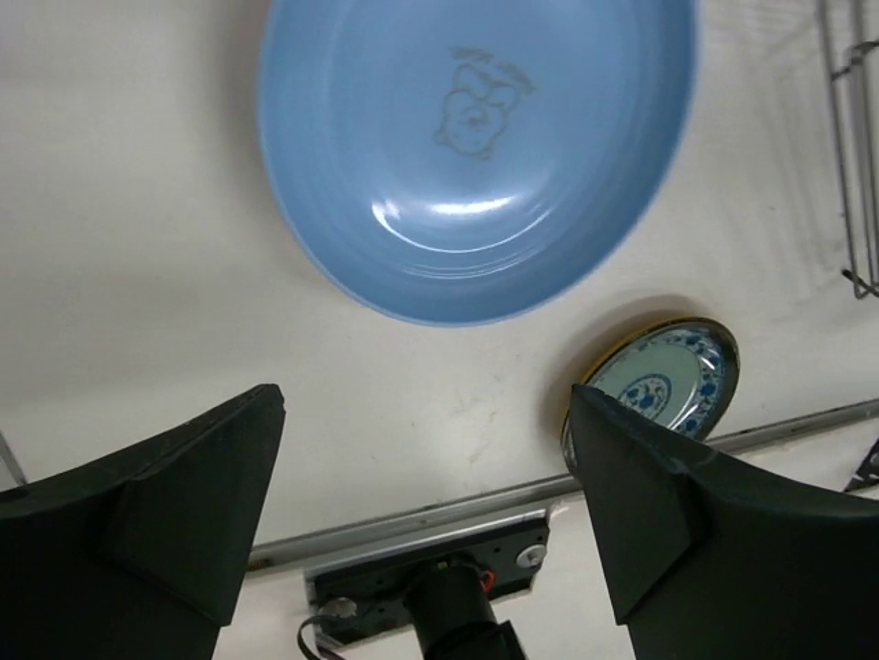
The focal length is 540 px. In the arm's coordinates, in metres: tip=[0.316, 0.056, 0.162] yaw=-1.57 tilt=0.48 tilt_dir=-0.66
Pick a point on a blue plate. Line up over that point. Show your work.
Blue plate: pixel (464, 150)
Spot straight below the gripper: (349, 249)
Offset right in the picture: about 0.061 m
Offset up in the picture: about 0.038 m
Picture right, in the arm's axes = (cos(yaw), sin(yaw)) = (cos(-1.57), sin(-1.57)) = (0.001, -1.000)
Picture up, in the arm's axes = (-sin(yaw), cos(yaw)) = (1.000, 0.001)
Move = offset right * picture right + offset up * picture up = 0.061 * (0.001, -1.000) + 0.038 * (1.000, 0.001) = (0.038, -0.061) m
Target = tip + move = (0.316, 0.056) + (0.038, -0.061) = (0.354, -0.005) m
Length of the move = sqrt(0.038^2 + (-0.061)^2) = 0.072 m
Lined up before moving (within 0.02 m)? 0.072 >= 0.02, so no
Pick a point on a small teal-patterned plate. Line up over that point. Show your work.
Small teal-patterned plate: pixel (673, 371)
Spot straight below the gripper: (349, 249)
Offset right in the picture: about 0.231 m
Offset up in the picture: about -0.130 m
Picture right, in the arm's axes = (cos(yaw), sin(yaw)) = (cos(-1.57), sin(-1.57)) = (0.001, -1.000)
Picture up, in the arm's axes = (-sin(yaw), cos(yaw)) = (1.000, 0.001)
Move = offset right * picture right + offset up * picture up = 0.231 * (0.001, -1.000) + (-0.130) * (1.000, 0.001) = (-0.130, -0.231) m
Target = tip + move = (0.316, 0.056) + (-0.130, -0.231) = (0.186, -0.175) m
Length of the move = sqrt((-0.130)^2 + (-0.231)^2) = 0.265 m
Lined up before moving (within 0.02 m)? 0.265 >= 0.02, so no
